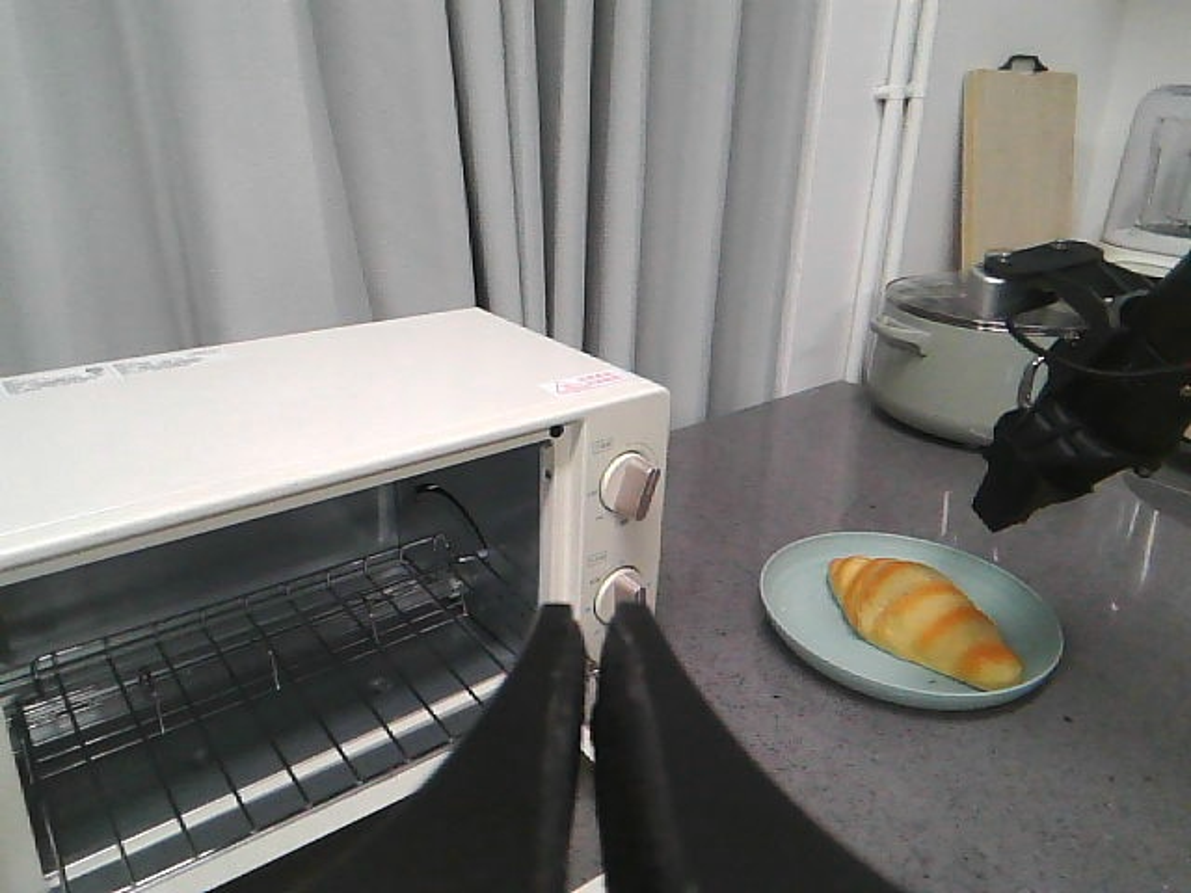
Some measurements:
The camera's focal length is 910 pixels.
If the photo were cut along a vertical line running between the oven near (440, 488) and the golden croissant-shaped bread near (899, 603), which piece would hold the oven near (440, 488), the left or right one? left
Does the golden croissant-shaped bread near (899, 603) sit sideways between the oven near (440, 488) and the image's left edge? no
